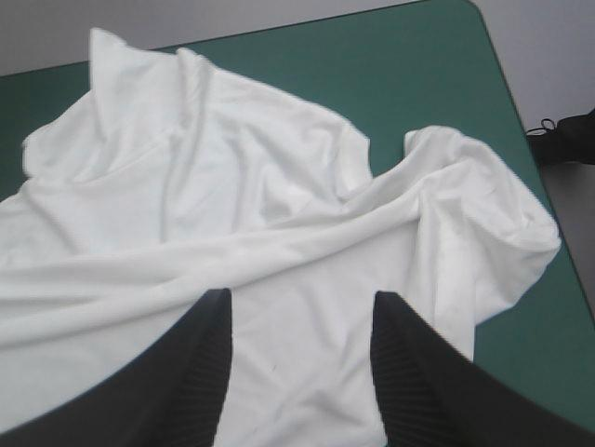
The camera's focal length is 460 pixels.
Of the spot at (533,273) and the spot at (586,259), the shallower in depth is the spot at (533,273).
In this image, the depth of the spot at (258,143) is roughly 44 cm.
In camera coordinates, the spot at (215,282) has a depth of 40 cm.
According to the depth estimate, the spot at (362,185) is 42 cm from the camera.
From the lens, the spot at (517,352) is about 38 cm away.
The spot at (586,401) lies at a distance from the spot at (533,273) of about 10 cm.
